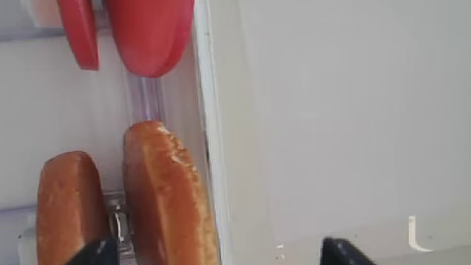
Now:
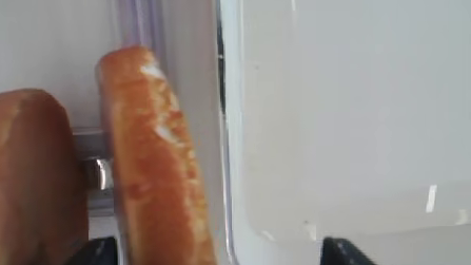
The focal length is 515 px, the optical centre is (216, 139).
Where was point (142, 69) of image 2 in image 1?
[158, 128]
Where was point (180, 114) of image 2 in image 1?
[185, 150]
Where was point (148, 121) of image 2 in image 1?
[166, 154]
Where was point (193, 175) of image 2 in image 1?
[196, 180]
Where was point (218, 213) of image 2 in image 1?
hidden
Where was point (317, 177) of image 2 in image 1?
[282, 222]
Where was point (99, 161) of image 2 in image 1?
[117, 214]
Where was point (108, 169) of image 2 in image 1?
[124, 221]
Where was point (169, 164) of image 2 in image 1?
[181, 174]
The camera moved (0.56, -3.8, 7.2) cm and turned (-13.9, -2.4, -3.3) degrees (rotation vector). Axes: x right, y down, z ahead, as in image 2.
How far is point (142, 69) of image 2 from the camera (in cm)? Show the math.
Same point in image 1: (158, 128)
Lens distortion: small
With the camera's turn undone = (158, 128) rotated by (13.9, 2.4, 3.3) degrees = (183, -3)
Shift in y = -3 - 69 = -72 px
Pixels from centre = -3 - 139 = -142 px
Depth = (focal length * move down - pixels from centre * move ahead) / shift = (515 * (-3.8) - (-142) * 7.2) / (-72) = (-1957 - (-1022.4)) / (-72) = -934.6 / (-72) = 13.0 cm
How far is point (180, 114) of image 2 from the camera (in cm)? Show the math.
Same point in image 1: (185, 150)
Lens distortion: small
With the camera's turn undone = (185, 150) rotated by (13.9, 2.4, 3.3) degrees = (209, 22)
Shift in y = 22 - 114 = -92 px
Pixels from centre = 22 - 139 = -117 px
Depth = (focal length * move down - pixels from centre * move ahead) / shift = (515 * (-3.8) - (-117) * 7.2) / (-92) = (-1957 - (-842.4)) / (-92) = -1114.6 / (-92) = 12.1 cm
